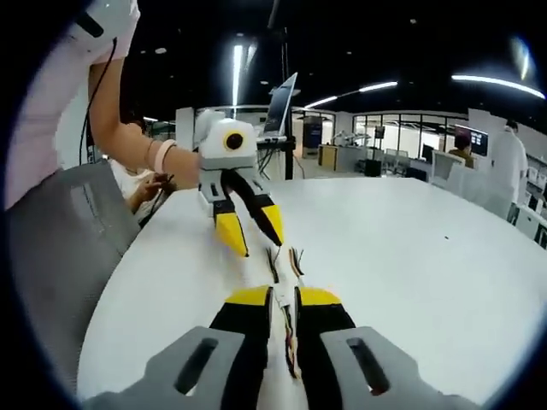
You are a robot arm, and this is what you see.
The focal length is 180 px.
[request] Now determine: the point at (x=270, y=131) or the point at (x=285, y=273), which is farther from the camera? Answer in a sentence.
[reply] The point at (x=270, y=131) is deeper.
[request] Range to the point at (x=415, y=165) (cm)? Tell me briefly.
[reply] 346.5 cm.
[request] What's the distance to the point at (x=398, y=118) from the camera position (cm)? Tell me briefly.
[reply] About 439.1 cm from the camera.
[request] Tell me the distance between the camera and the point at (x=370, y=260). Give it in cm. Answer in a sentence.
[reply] The depth is 22.8 cm.
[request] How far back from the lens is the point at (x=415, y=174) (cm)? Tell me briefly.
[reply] Estimated at 343.0 cm.
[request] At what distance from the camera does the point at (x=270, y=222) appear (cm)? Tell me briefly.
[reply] Close to 18.6 cm.
